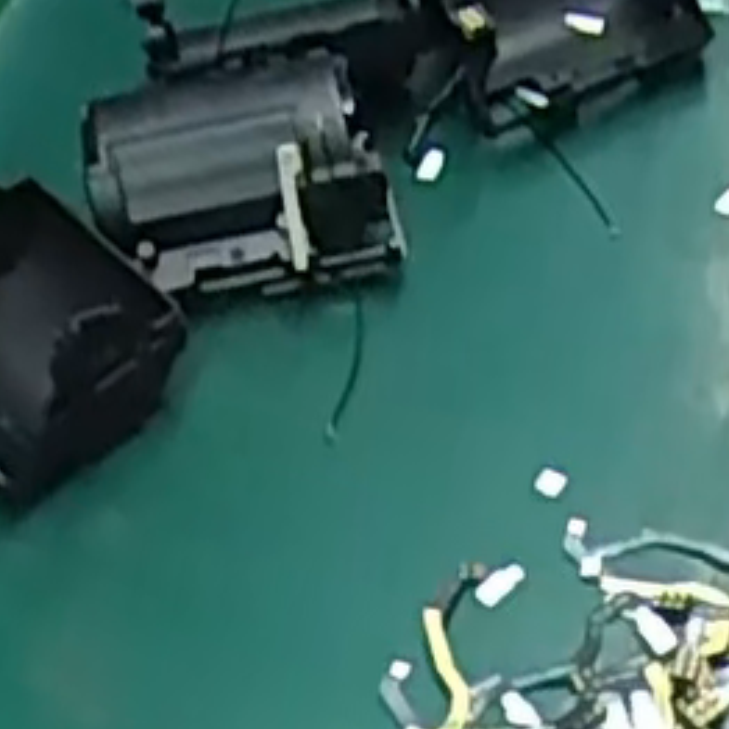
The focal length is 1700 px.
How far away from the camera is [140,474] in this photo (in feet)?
1.26

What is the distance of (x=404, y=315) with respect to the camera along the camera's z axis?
1.349ft

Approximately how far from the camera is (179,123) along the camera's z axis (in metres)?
0.40

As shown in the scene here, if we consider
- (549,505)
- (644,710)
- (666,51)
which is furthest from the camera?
(666,51)

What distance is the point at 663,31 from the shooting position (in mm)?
459

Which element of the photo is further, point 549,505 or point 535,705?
point 549,505

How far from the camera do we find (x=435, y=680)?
13.26 inches

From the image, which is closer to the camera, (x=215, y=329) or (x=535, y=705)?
(x=535, y=705)

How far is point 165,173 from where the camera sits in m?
0.40

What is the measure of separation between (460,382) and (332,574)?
6.0 centimetres

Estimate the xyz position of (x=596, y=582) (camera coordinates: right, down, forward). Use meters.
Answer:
(0.048, 0.046, 0.351)

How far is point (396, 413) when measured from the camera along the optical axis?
0.39 metres

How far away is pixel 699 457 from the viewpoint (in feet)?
1.21

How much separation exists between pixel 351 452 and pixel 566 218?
90 mm

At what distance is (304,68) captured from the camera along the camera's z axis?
0.41m

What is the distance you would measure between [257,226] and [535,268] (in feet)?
0.23

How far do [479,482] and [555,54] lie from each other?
14.1 centimetres

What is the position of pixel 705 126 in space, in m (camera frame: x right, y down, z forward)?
(0.090, -0.063, 0.445)

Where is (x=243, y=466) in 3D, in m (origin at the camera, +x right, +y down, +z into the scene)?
(-0.027, 0.023, 0.382)

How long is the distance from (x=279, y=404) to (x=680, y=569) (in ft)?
0.33

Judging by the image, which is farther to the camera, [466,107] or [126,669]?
[466,107]

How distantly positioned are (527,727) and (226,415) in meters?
0.11

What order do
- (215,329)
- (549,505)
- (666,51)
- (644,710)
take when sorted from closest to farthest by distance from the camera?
(644,710)
(549,505)
(215,329)
(666,51)
